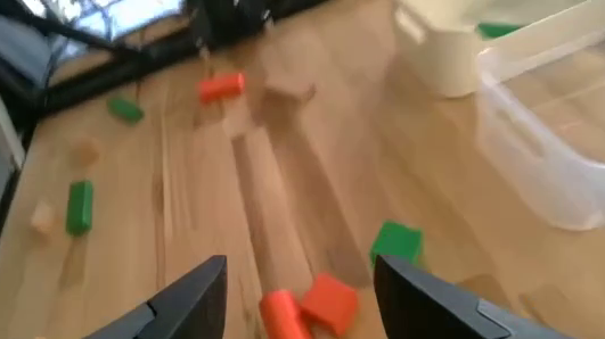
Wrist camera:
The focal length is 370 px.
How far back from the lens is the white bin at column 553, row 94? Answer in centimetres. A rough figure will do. 34 centimetres from the camera.
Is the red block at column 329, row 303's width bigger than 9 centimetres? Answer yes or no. no
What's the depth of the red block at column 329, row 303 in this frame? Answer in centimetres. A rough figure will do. Somewhere near 26 centimetres.
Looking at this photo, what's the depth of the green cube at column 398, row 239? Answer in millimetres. The camera is 273 millimetres from the green cube at column 398, row 239.
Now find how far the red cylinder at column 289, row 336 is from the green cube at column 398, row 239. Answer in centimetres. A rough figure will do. Close to 11 centimetres.
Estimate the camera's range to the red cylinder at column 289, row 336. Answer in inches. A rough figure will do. 10 inches.
